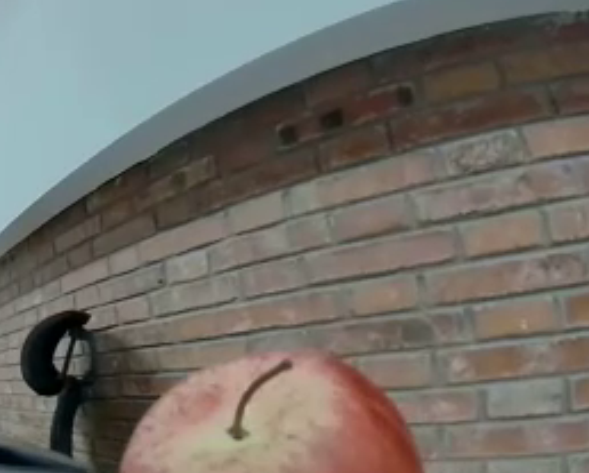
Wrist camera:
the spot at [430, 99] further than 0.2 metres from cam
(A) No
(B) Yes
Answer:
(B) Yes
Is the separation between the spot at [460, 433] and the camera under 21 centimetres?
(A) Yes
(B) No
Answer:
(B) No
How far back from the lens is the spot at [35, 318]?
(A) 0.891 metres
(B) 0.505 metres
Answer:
(A) 0.891 metres
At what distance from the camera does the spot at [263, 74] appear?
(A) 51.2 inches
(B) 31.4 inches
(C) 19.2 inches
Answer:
(C) 19.2 inches
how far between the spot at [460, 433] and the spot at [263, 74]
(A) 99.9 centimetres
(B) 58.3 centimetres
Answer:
(B) 58.3 centimetres
